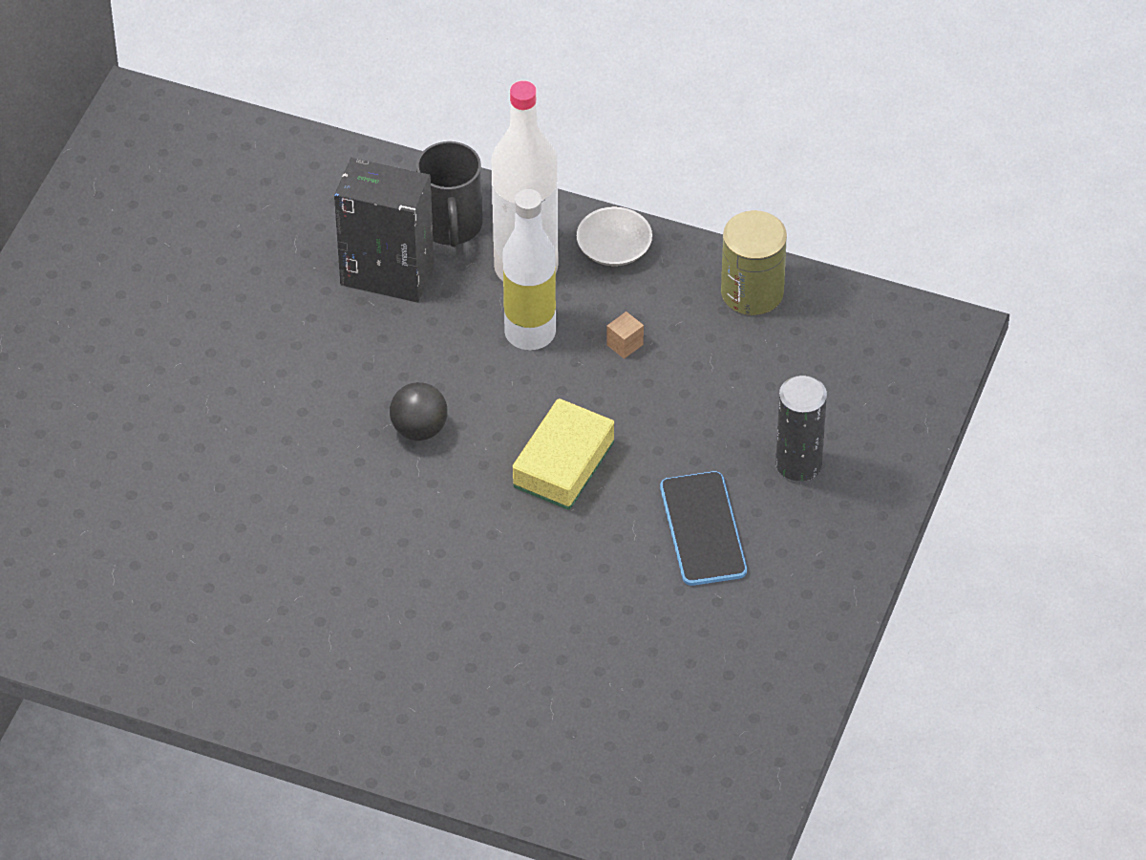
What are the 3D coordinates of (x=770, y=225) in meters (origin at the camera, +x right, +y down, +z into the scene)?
(0.229, -0.237, 5.061)

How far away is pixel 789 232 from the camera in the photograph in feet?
20.403

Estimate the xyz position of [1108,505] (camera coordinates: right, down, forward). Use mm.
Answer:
(727, 103, 5908)

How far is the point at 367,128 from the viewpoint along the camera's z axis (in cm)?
634.8

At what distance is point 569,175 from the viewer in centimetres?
628.9

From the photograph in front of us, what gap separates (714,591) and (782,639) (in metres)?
0.100

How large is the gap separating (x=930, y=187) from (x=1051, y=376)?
0.384 m

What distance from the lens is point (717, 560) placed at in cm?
488.4

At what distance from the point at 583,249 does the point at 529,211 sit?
243mm

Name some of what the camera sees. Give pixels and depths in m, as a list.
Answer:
- ball (418, 411): 4.954 m
- phone (703, 528): 4.912 m

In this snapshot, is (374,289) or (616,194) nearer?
(374,289)

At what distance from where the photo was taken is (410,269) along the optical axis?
509.0 centimetres

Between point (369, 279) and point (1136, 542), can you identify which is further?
point (1136, 542)

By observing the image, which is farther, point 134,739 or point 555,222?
point 134,739

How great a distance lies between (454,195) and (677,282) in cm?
28.4

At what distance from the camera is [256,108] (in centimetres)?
533.0

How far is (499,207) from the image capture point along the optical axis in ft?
16.584

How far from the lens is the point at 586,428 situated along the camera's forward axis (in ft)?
16.283
